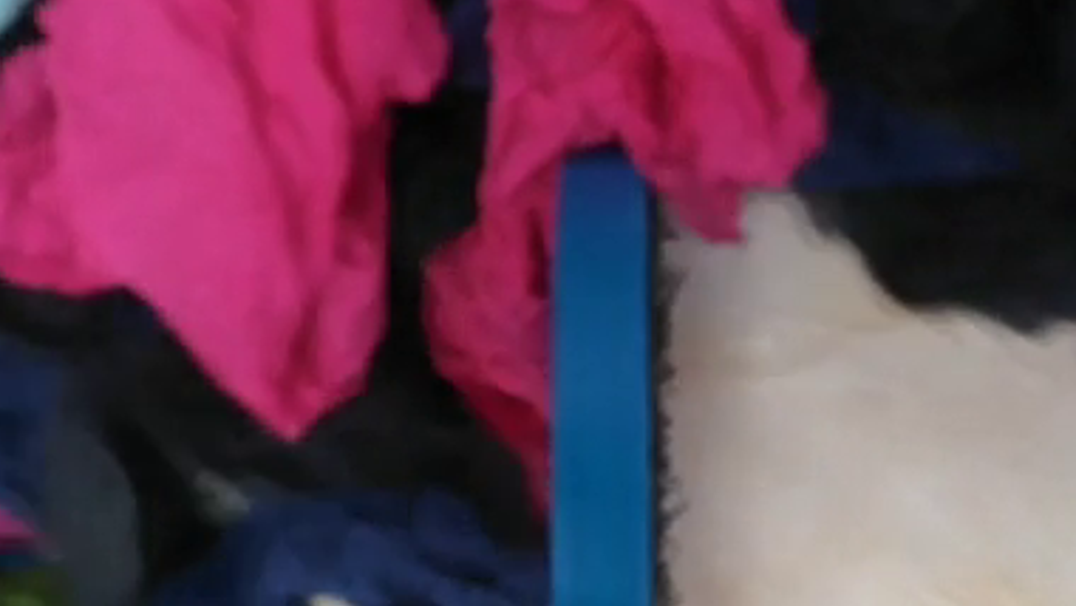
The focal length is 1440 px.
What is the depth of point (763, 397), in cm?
19.3
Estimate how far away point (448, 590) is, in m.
0.172
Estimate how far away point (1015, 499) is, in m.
0.197
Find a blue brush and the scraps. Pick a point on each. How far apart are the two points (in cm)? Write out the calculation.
Blue brush: pixel (604, 482), depth ≈ 15.3 cm
Scraps: pixel (225, 111), depth ≈ 13.2 cm
Gap in the image plane ≈ 5.3 cm
Depth gap = 15.3 - 13.2 = 2.1 cm
Straight-line distance = √(gap in the image plane² + depth gap²) = √(5.3² + 2.1²) = 5.7 cm
